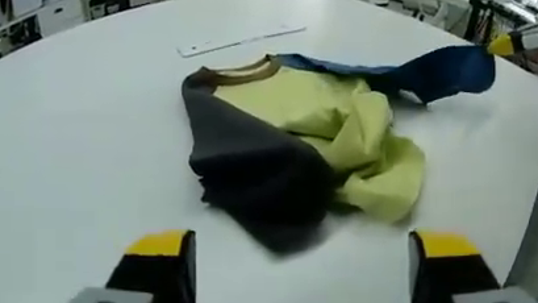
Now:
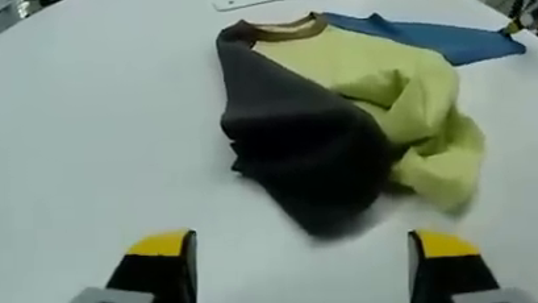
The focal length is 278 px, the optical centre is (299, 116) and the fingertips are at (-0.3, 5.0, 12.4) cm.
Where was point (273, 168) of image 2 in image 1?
[236, 198]
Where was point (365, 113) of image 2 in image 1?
[309, 147]
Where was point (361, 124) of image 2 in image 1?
[306, 156]
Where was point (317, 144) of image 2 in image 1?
[270, 175]
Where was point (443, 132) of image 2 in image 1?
[384, 155]
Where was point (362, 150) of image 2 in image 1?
[309, 179]
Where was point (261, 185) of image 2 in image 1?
[227, 212]
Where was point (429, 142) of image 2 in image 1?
[370, 166]
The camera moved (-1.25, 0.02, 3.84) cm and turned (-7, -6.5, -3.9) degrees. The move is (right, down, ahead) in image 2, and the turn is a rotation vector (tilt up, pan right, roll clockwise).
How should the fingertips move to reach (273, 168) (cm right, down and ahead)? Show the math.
Same point in image 1: (236, 198)
Lens distortion: too large to triangulate
Depth ≈ 19.4 cm
Right of the camera = (x − centre x) × depth ÷ focal length = (273 − 299) × 19.4 ÷ 278 = -1.8 cm
Down from the camera = (y − centre y) × depth ÷ focal length = (168 − 116) × 19.4 ÷ 278 = 3.6 cm
Offset = (right, down, depth) − fingertips = (-1.8, 3.6, 19.4) − (-0.3, 5.0, 12.4) = (-1.5, -1.4, 7.0) cm
Between the fingers? no
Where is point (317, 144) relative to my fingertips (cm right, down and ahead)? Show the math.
Same point in image 1: (270, 175)
Lens distortion: small
Corrected for the turn = (270, 175) rotated by (7, 6.5, 3.9) degrees = (299, 139)
Shift in x = 299 − 317 = -18 px
Pixels from centre = 299 − 299 = 0 px
Depth = (focal length × move right − pixels from centre × move ahead) ÷ shift = (278 × (-1.25) − 0 × 3.84) ÷ (-18) = (-347.5 − 0) ÷ (-18) = -347.5 ÷ (-18) = 19.3 cm
Right of the camera = (x − centre x) × depth ÷ focal length = (317 − 299) × 19.3 ÷ 278 = 1.2 cm
Down from the camera = (y − centre y) × depth ÷ focal length = (144 − 116) × 19.3 ÷ 278 = 1.9 cm
Offset = (right, down, depth) − fingertips = (1.2, 1.9, 19.3) − (-0.3, 5.0, 12.4) = (1.5, -3.1, 6.9) cm
Between the fingers? no
